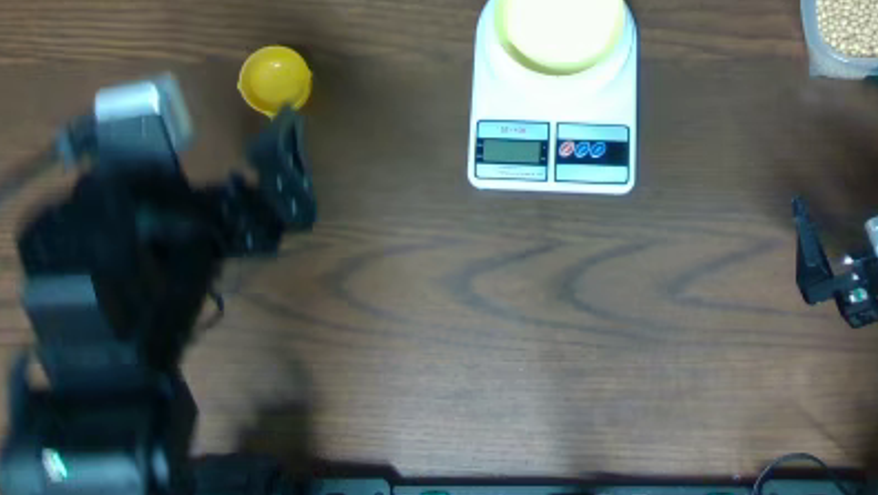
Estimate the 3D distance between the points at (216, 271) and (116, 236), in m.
0.115
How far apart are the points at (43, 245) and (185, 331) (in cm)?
10.3
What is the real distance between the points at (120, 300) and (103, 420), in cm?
8.7
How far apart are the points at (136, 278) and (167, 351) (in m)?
0.064
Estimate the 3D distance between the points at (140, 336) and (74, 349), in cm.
5.0
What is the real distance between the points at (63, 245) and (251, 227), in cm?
13.6
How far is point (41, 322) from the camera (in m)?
0.480
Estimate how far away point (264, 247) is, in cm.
62.8
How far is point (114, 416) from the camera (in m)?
0.543
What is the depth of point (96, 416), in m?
0.542
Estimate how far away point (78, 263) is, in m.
0.487
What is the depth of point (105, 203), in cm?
51.4
